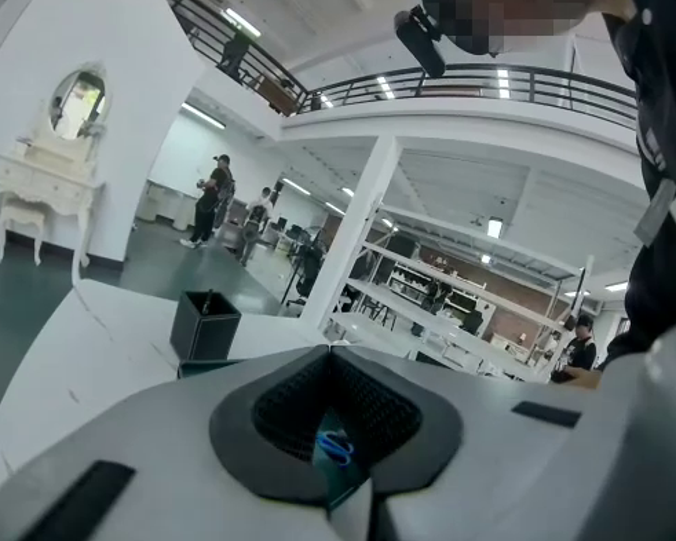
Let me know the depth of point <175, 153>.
approx. 2.96 meters
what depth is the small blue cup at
small blue cup not found
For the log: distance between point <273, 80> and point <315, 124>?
approx. 1.53 meters
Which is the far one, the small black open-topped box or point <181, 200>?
point <181, 200>
